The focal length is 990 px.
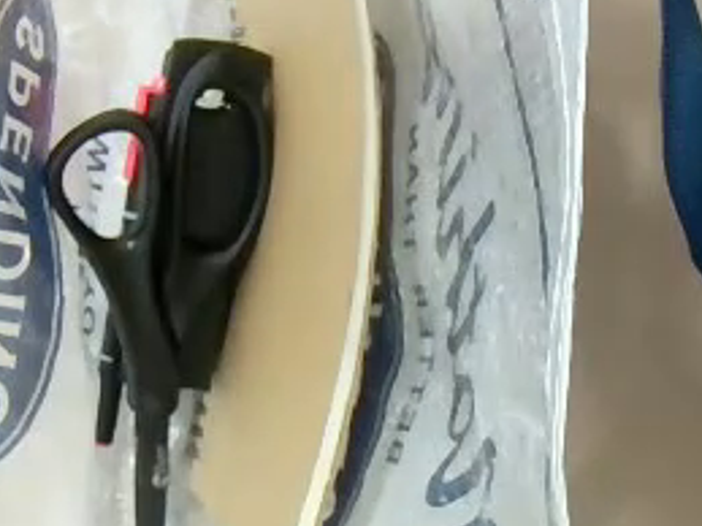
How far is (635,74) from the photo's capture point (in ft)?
1.06

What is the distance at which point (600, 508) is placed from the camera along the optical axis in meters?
0.30

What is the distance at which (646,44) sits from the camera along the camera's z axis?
324mm

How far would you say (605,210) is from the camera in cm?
31.7
